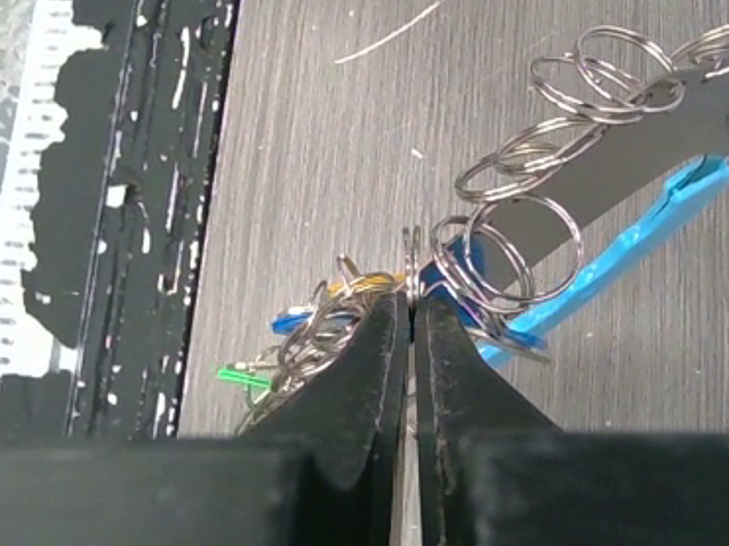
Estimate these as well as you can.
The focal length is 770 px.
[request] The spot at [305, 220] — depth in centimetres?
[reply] Approximately 43.1 cm
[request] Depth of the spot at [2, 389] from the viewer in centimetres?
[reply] Approximately 45.5 cm
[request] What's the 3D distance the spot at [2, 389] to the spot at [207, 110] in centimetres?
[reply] Approximately 19.5 cm
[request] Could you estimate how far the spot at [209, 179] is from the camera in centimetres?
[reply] Approximately 44.8 cm
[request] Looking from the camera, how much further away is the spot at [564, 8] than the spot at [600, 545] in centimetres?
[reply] Approximately 38.1 cm
